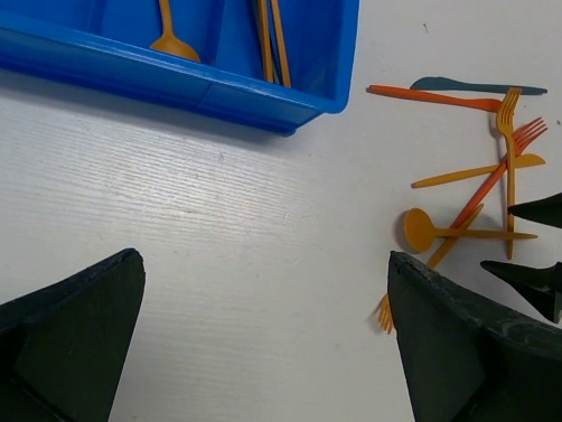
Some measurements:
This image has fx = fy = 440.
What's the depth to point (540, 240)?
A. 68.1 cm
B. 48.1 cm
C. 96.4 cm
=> B.
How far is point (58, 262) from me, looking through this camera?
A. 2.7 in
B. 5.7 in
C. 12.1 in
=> C.
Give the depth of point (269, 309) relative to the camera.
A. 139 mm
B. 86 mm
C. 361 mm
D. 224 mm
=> C.
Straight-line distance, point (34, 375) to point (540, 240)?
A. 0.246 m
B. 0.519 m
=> B.
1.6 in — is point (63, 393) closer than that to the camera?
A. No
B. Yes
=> A.
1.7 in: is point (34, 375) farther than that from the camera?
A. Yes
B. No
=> A.
